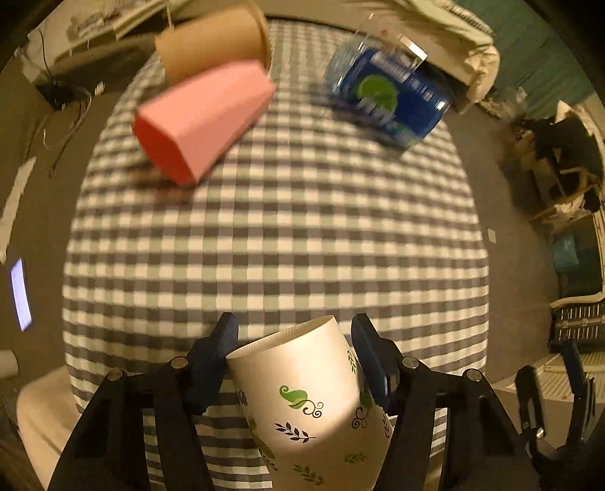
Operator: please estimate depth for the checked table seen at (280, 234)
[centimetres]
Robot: roughly 15.8 centimetres
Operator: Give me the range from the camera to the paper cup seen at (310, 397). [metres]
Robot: roughly 0.077 metres
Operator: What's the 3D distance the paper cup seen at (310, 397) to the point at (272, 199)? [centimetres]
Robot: roughly 12.9 centimetres
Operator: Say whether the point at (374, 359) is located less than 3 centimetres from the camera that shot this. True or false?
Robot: false
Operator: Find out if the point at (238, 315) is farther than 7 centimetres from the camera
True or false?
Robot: true
